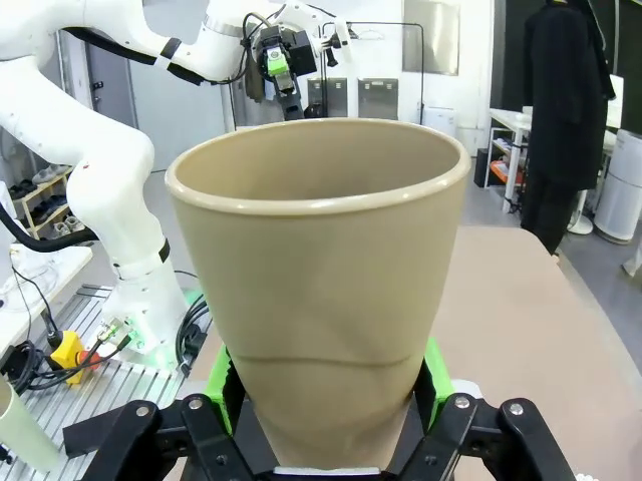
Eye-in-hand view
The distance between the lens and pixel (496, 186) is 306.2 cm.
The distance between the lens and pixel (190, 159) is 10.0 cm.
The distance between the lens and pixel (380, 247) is 7.0 cm.
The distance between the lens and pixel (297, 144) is 12.6 cm.
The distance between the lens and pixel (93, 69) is 359.2 cm.
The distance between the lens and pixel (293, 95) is 47.8 cm.
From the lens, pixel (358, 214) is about 6.4 cm away.
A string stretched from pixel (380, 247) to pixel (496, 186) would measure 343.8 cm.
